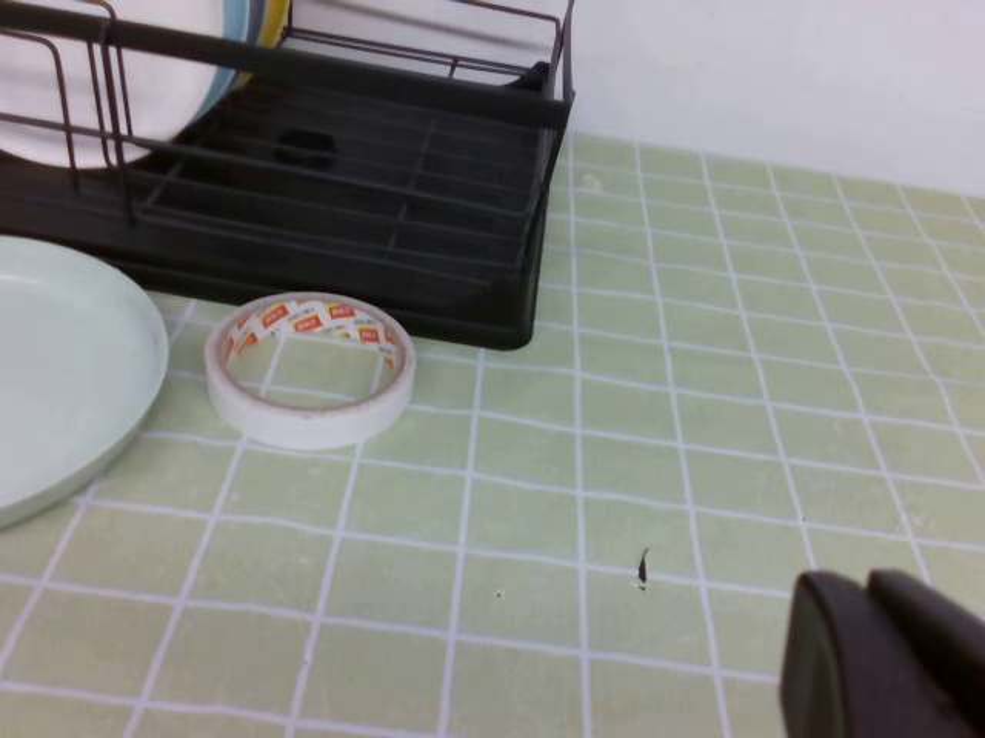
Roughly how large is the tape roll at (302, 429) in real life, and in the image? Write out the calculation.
True size ≈ 8.4 cm
Edges: (207, 371), (414, 371)
Size in pixels = 414 - 207 = 207 px
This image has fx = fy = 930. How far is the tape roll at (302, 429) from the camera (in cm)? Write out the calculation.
Distance from the camera = focal length * true size / size in pixels = 930 * 8.4 / 207 = 37.7 cm
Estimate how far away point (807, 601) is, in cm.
11.0
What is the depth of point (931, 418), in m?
0.449
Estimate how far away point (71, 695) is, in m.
0.287
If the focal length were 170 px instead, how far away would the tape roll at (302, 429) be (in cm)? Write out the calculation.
Distance from the camera = focal length * true size / size in pixels = 170 * 8.4 / 207 = 6.9 cm
